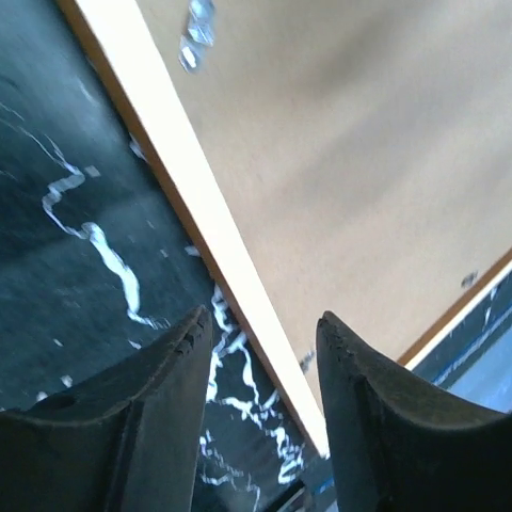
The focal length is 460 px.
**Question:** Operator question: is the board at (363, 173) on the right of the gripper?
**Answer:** yes

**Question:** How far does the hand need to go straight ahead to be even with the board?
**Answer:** Estimated 4.2 in.

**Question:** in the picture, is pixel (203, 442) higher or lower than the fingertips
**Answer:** In the picture, pixel (203, 442) appears lower than the fingertips.

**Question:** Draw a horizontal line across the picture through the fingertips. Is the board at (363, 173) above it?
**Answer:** Yes.

